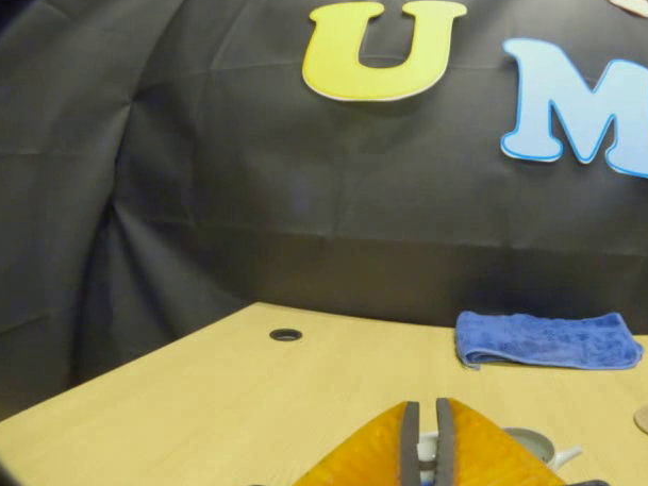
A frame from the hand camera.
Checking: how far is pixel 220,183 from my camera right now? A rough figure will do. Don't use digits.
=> twenty-nine inches
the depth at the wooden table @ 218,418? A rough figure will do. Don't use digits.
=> twelve inches
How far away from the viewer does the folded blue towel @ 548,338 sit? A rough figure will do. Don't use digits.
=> eighteen inches
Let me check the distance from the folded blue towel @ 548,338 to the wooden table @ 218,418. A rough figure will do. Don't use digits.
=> twenty-one inches
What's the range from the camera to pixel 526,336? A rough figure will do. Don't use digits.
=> nineteen inches
